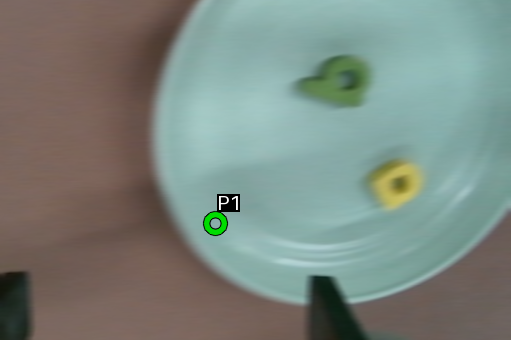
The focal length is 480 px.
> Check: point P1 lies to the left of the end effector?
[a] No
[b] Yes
a
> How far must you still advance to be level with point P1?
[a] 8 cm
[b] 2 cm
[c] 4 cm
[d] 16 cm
a
